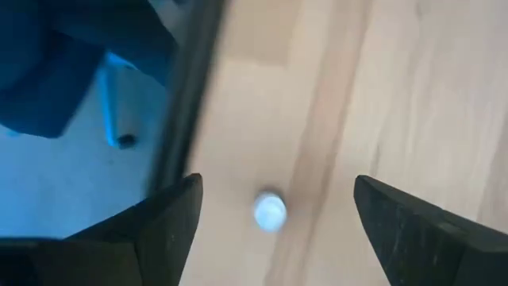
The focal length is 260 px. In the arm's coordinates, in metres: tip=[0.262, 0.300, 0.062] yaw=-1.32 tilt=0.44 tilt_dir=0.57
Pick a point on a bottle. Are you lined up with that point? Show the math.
Bottle: at (270, 210)
Spot straight below the gripper: (283, 176)
Offset right in the picture ≈ -0.008 m
Offset up in the picture ≈ -0.021 m
Picture right, in the arm's axes = (cos(yaw), sin(yaw)) = (cos(-1.32), sin(-1.32)) = (0.248, -0.969)
Picture up, in the arm's axes = (-sin(yaw), cos(yaw)) = (0.969, 0.248)
Move = offset right · picture right + offset up · picture up = -0.008 · (0.248, -0.969) + (-0.021) · (0.969, 0.248) = (-0.022, 0.003) m
Target = tip + move = (0.262, 0.300) + (-0.022, 0.003) = (0.240, 0.303) m
Distance to move = √((-0.022)² + 0.003²) = 0.022 m
Lined up (within 0.02 m)? 0.022 ≥ 0.02, so no
